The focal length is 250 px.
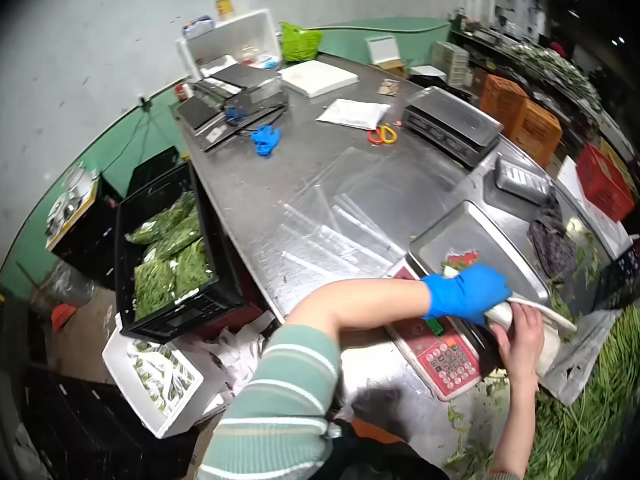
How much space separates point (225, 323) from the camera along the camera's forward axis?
114.0 cm

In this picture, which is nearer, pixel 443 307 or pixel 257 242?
pixel 443 307

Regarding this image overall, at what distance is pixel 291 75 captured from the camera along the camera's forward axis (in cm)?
120.5

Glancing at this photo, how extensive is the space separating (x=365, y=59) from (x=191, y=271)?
238.9 cm

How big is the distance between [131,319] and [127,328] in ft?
0.19

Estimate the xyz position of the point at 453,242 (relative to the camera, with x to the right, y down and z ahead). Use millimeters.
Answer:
(293, 4, 480)

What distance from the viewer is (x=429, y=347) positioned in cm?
42.9

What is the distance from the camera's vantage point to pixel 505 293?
302mm

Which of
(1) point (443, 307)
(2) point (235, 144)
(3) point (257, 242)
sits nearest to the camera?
(1) point (443, 307)

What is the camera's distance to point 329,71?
43.47 inches

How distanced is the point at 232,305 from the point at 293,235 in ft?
1.04

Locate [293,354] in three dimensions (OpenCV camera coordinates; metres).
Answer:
(-0.024, 0.110, 0.217)

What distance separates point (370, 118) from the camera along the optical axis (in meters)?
0.82

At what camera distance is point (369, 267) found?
582 millimetres

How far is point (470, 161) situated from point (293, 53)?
127.9 centimetres

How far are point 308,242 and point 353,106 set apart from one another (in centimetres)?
61.5

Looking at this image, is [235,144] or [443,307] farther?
[235,144]

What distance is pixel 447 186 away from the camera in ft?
2.22

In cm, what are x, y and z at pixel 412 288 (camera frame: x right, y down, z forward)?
(12.2, 6.3, 30.3)

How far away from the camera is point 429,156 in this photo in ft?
2.47

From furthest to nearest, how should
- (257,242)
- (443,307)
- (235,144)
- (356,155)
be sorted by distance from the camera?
(235,144) → (356,155) → (257,242) → (443,307)

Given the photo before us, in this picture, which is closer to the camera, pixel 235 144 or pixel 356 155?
pixel 356 155

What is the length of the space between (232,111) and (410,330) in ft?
3.11
